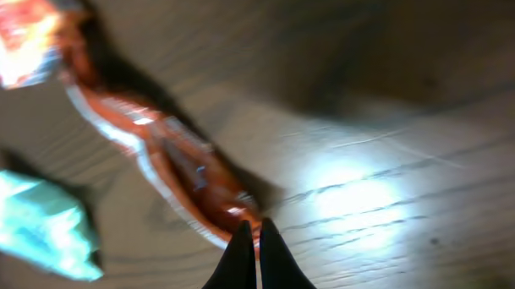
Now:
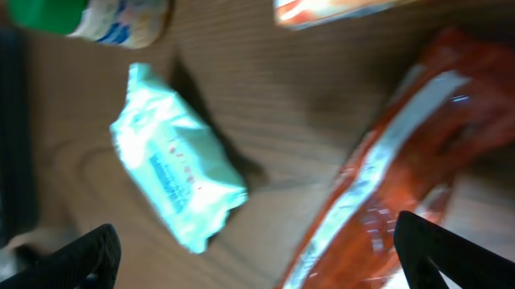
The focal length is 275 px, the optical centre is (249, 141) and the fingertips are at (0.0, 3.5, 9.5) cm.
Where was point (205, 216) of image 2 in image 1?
[69, 244]
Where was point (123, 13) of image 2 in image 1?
out of view
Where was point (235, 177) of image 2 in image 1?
[73, 202]
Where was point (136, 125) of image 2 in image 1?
out of view
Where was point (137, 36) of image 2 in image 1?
out of view
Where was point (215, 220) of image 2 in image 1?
[78, 241]
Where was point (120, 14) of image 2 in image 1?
out of view
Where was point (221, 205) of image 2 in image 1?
[70, 228]
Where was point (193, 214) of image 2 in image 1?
[60, 248]
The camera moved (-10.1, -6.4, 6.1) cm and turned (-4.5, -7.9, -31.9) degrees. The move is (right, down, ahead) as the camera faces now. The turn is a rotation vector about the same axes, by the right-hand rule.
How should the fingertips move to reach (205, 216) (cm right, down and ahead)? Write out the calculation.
Match in image 1: (69, 244)
Lens distortion: small
Corrected for the turn = (69, 244) rotated by (4.5, 7.9, 31.9) degrees = (101, 124)
Parallax in x = 101 - 205 = -104 px
Pixels from centre = 101 - 249 = -148 px
Depth = (focal length * move right - pixels from centre * move ahead) / parallax = (275 * (-10.1) - (-148) * 6.1) / (-104) = (-2777.5 - (-902.8)) / (-104) = -1874.7 / (-104) = 18.0 cm
Right of the camera = (x - centre x) * depth / focal length = (205 - 249) * 18.0 / 275 = -2.9 cm
Down from the camera = (y - centre y) * depth / focal length = (216 - 141) * 18.0 / 275 = 4.9 cm
From the fingertips = (right, down, depth) - fingertips = (-2.9, 4.9, 18.0) - (0.0, 3.5, 9.5) = (-2.9, 1.4, 8.5) cm
Would closing now pinch that exact spot? no
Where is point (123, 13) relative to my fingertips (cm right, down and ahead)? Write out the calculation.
Match in image 1: out of view, so can't triangulate
Estimated depth ≈ 18.2 cm
Right of the camera = (x - centre x) * depth / focal length = (123 - 249) * 18.2 / 275 = -8.3 cm
Down from the camera = (y - centre y) * depth / focal length = (13 - 141) * 18.2 / 275 = -8.5 cm
From the fingertips = (right, down, depth) - fingertips = (-8.3, -8.5, 18.2) - (0.0, 3.5, 9.5) = (-8.3, -12.0, 8.7) cm
Would closing now pinch that exact spot? no
